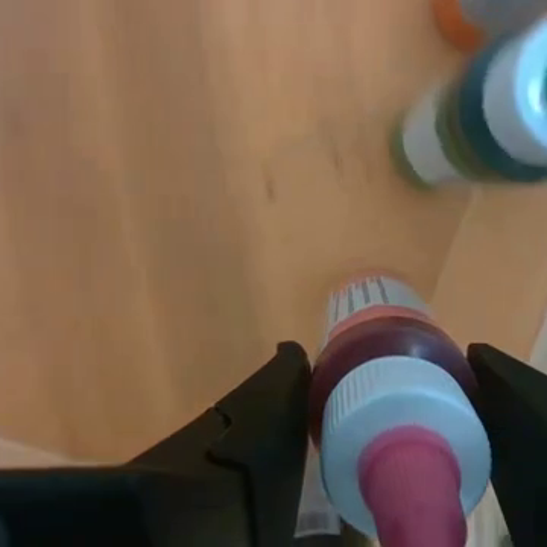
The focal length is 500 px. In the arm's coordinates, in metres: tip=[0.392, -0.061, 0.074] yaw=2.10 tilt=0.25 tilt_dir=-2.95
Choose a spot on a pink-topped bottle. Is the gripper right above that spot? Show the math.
Pink-topped bottle: pixel (389, 418)
Spot straight below the gripper: (391, 363)
Offset right in the image ≈ -0.007 m
Offset up in the image ≈ 0.000 m
Image right, in the arm's axes = (cos(yaw), sin(yaw)) = (cos(2.10), sin(2.10)) = (-0.505, 0.863)
Image up, in the arm's axes = (-sin(yaw), cos(yaw)) = (-0.863, -0.505)
Move = offset right × image right + offset up × image up = -0.007 × (-0.505, 0.863) + 0.000 × (-0.863, -0.505) = (0.004, -0.006) m
Goal = tip + move = (0.392, -0.061) + (0.004, -0.006) = (0.396, -0.067) m
Length of the move = √(0.004² + (-0.006)²) = 0.007 m
Lined up (within 0.02 m)? 0.007 < 0.02, so yes
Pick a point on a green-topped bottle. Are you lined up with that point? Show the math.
Green-topped bottle: pixel (540, 93)
Spot straight below the gripper: (391, 363)
Offset right in the image ≈ 0.025 m
Offset up in the image ≈ 0.055 m
Image right, in the arm's axes = (cos(yaw), sin(yaw)) = (cos(2.10), sin(2.10)) = (-0.505, 0.863)
Image up, in the arm's axes = (-sin(yaw), cos(yaw)) = (-0.863, -0.505)
Move = offset right × image right + offset up × image up = 0.025 × (-0.505, 0.863) + 0.055 × (-0.863, -0.505) = (-0.060, -0.006) m
Goal = tip + move = (0.392, -0.061) + (-0.060, -0.006) = (0.332, -0.067) m
Length of the move = √((-0.060)² + (-0.006)²) = 0.060 m
Lined up (within 0.02 m)? 0.060 ≥ 0.02, so no
